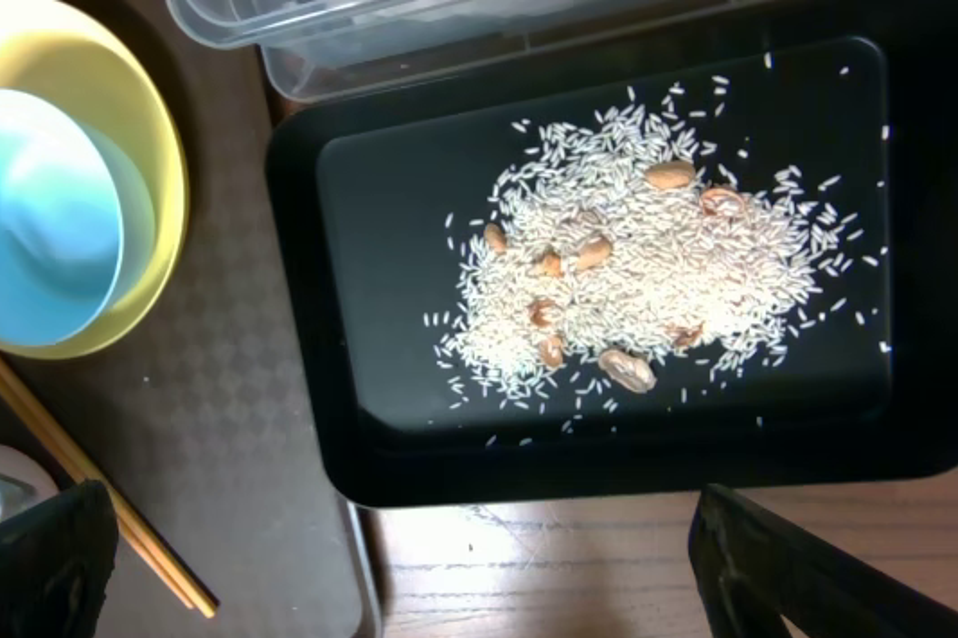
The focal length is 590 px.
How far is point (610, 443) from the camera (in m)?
0.288
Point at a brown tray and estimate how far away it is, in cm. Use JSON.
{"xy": [182, 405], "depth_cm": 33.1}
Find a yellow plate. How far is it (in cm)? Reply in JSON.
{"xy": [27, 45], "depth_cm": 30.0}
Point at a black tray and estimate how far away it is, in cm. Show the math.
Pixel: (387, 160)
Edges: (615, 42), (640, 491)
Span in pixels = sqrt((640 - 615)^2 + (491 - 42)^2) = 450 px
True span ≈ 20.0 cm
Depth = focal length * true span / span in pixels = 590 * 20.0 / 450 = 26.2 cm
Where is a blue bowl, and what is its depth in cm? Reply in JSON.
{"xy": [15, 218], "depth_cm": 32.1}
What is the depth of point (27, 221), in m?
0.321
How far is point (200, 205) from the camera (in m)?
0.304
